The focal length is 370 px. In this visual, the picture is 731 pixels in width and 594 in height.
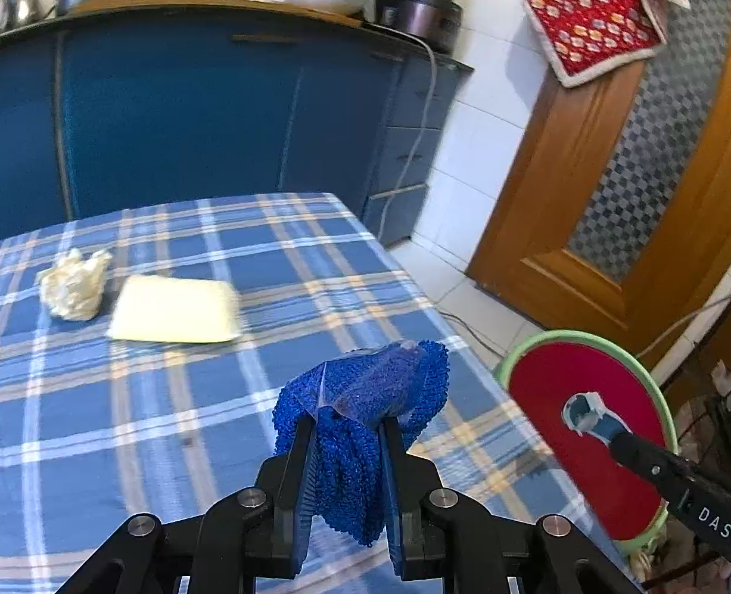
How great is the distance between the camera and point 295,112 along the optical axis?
713 millimetres

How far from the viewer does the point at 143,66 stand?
40.1 centimetres

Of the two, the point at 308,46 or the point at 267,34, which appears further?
the point at 308,46

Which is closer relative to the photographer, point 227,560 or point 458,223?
point 227,560

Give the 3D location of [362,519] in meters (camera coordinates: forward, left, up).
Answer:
(0.100, 0.000, -0.069)

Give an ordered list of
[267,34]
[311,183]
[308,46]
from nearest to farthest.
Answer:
1. [267,34]
2. [308,46]
3. [311,183]

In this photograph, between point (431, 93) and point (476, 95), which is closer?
point (431, 93)

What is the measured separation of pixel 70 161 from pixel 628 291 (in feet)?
5.00

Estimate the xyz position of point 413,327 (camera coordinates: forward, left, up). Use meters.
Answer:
(0.281, -0.037, -0.024)

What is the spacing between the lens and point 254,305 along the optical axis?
0.853 feet

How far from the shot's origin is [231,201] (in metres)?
0.38

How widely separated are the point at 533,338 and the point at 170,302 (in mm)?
329

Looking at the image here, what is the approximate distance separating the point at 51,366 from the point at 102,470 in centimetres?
9.0

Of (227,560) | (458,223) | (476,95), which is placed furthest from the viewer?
(458,223)

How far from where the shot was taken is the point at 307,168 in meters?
0.85

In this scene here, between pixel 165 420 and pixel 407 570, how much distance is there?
167 millimetres

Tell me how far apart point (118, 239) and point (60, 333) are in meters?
0.12

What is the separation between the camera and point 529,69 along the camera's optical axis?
1.00 m

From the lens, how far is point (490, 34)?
101.4cm

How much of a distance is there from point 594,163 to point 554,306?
0.55 meters

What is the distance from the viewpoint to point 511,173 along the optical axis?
3.848 feet

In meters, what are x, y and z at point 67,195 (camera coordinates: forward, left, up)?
(0.415, 0.456, 0.172)

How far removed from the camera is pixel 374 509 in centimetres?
9.9
